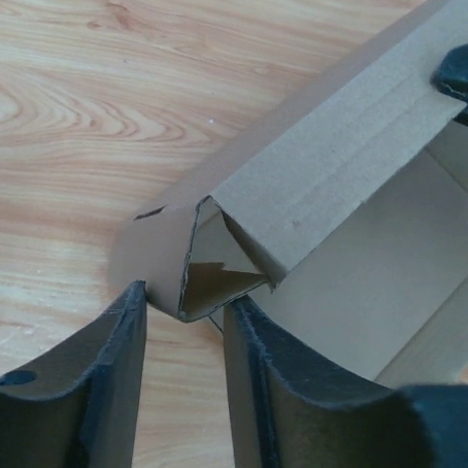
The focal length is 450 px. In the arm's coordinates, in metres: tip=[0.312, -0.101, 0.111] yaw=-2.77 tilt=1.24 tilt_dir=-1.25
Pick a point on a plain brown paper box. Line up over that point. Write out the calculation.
Plain brown paper box: at (342, 215)
Where the gripper would land: (184, 292)
Error right in the image ≈ 0.036 m
Error up in the image ≈ 0.013 m
Image right, in the arm's axes = (cos(yaw), sin(yaw)) = (cos(-2.77), sin(-2.77)) = (-0.932, -0.363)
Image up, in the arm's axes = (-sin(yaw), cos(yaw)) = (0.363, -0.932)
Move = error right * image right + error up * image up = 0.036 * (-0.932, -0.363) + 0.013 * (0.363, -0.932) = (-0.029, -0.025) m
Target = tip + move = (0.312, -0.101) + (-0.029, -0.025) = (0.283, -0.126) m
Distance to move = sqrt((-0.029)^2 + (-0.025)^2) = 0.038 m
Lined up already (within 0.02 m)? 0.038 >= 0.02, so no
